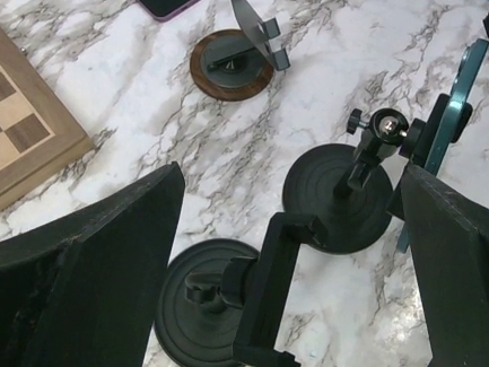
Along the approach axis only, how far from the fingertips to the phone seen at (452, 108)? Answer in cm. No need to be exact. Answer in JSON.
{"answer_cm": 8}
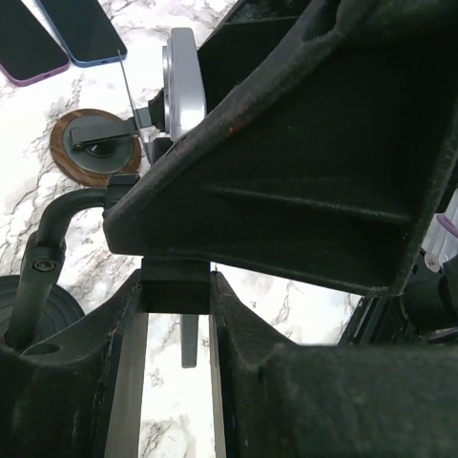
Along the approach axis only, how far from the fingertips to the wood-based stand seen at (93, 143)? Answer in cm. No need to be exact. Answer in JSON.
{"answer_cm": 22}
